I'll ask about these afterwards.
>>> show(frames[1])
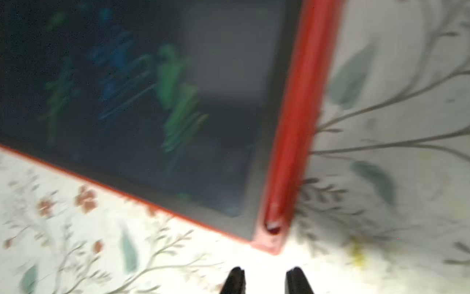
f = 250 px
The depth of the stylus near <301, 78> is 10.9cm.
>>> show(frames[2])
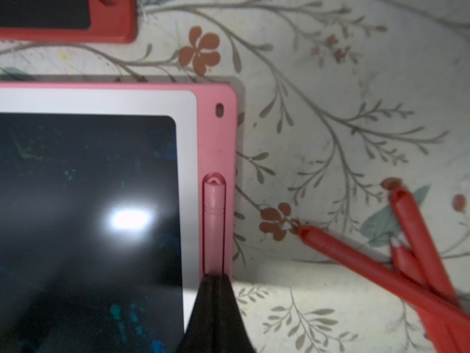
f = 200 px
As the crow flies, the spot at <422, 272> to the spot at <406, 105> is 7.2cm.
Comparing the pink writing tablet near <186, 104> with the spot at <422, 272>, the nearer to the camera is the pink writing tablet near <186, 104>.
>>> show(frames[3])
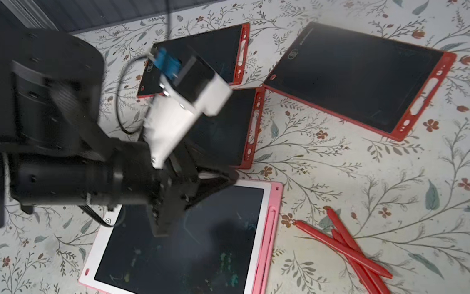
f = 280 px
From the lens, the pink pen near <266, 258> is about 33.5cm away.
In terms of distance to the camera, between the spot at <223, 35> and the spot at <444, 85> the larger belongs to the spot at <223, 35>.
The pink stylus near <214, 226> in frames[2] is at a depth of 8.7cm.
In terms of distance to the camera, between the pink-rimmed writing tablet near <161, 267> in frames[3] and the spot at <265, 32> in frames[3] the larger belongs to the spot at <265, 32> in frames[3].
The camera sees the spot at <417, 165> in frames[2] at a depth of 8.9cm.
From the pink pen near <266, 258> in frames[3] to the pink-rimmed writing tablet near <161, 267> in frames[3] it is 14.6cm.
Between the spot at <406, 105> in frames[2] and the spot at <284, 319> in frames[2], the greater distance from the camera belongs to the spot at <284, 319> in frames[2].
